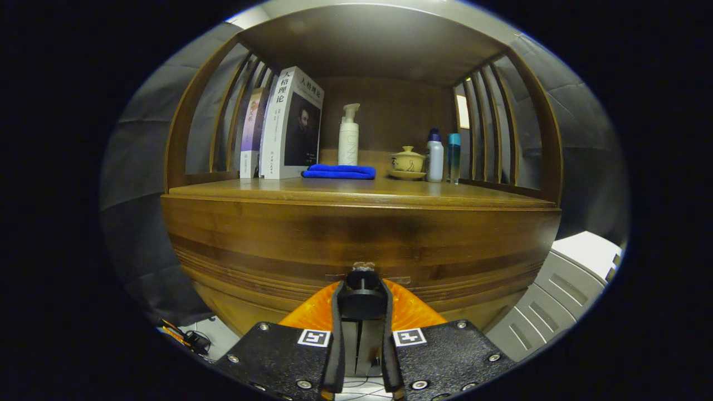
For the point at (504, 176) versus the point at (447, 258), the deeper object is the point at (504, 176).
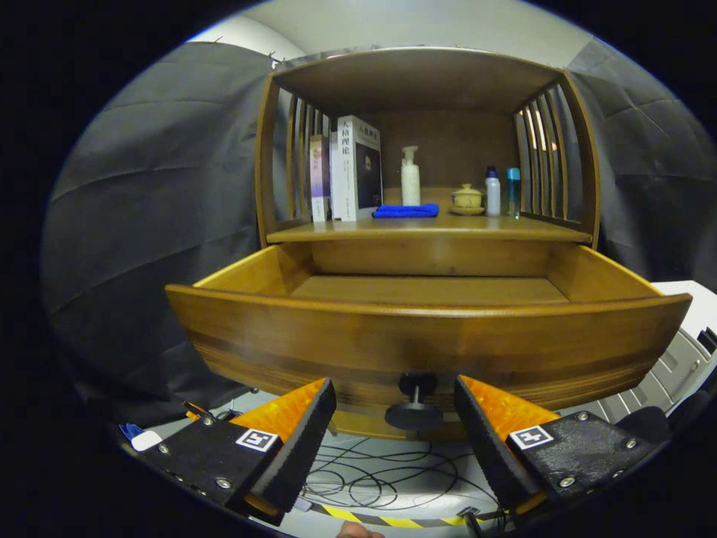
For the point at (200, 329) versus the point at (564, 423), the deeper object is the point at (200, 329).
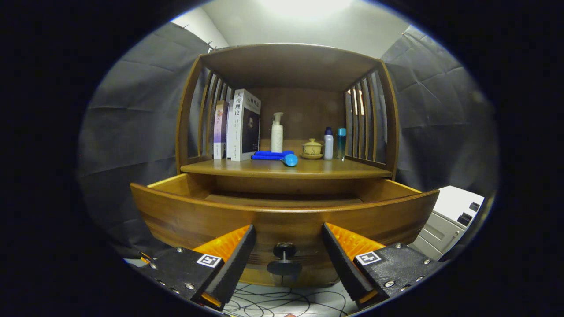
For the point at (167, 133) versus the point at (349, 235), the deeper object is the point at (167, 133).
